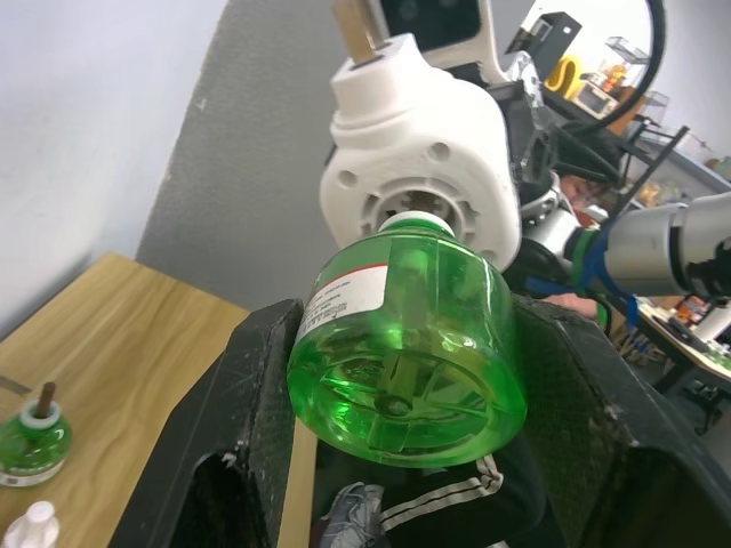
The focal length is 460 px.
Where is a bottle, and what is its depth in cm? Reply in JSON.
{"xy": [402, 376], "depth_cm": 7.7}
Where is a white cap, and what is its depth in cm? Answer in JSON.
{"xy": [34, 530], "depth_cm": 25.4}
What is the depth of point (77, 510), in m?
0.279
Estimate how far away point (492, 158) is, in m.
0.112
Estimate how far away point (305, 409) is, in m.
0.087
